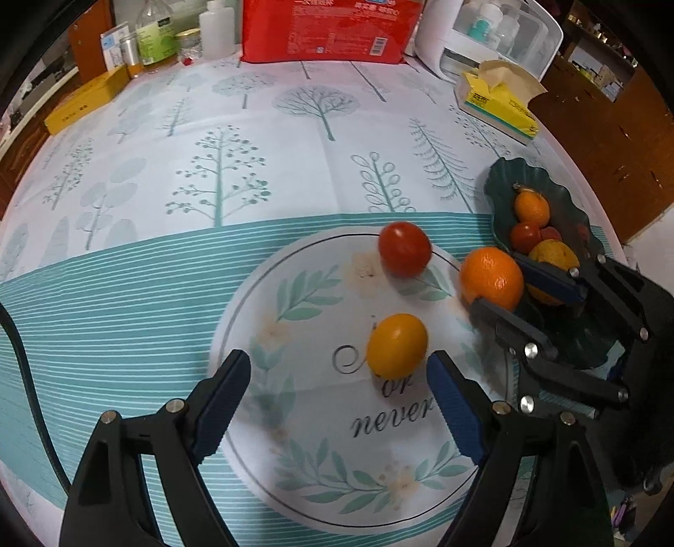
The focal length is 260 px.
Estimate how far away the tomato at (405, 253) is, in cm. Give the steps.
Real size ~ 3.4 cm
Edge pixels: (405, 221), (405, 277)
Size in pixels = 277 - 221 = 56 px
Depth = focal length * real size / size in pixels = 260 * 3.4 / 56 = 15.8 cm
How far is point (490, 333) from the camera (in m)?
0.160
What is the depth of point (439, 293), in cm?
16.5
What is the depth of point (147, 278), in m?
0.139
